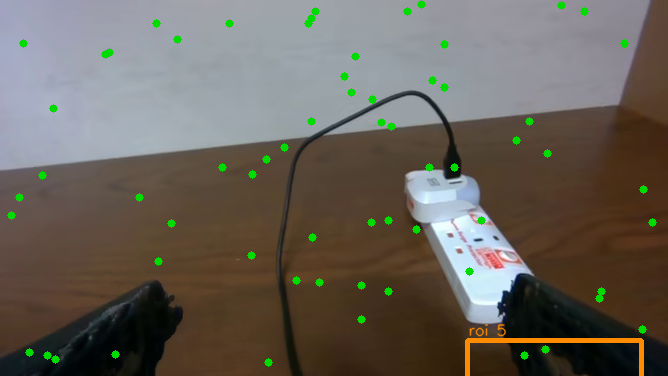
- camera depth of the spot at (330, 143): 581 millimeters
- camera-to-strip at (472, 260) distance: 294 millimeters
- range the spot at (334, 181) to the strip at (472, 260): 228 millimeters
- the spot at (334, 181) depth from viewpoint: 475 millimeters
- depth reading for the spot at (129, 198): 490 millimeters
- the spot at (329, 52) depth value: 548 millimeters
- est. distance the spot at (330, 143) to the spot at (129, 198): 319 millimeters
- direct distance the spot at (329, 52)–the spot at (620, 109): 530 millimeters
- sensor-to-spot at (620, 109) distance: 601 millimeters
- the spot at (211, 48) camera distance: 533 millimeters
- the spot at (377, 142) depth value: 566 millimeters
